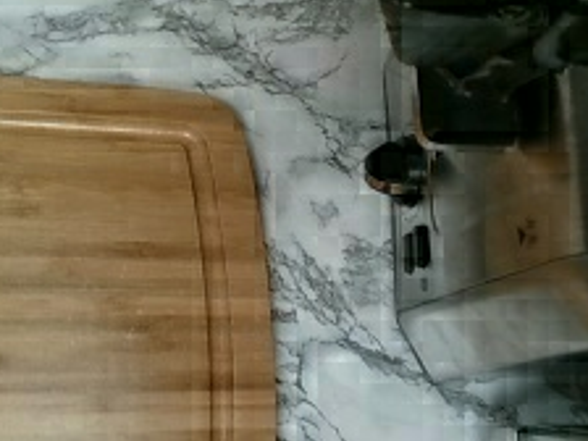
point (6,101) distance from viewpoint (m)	0.33
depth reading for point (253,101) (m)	0.37
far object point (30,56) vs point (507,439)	point (30,56)
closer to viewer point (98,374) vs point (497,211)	point (497,211)
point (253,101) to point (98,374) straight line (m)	0.14
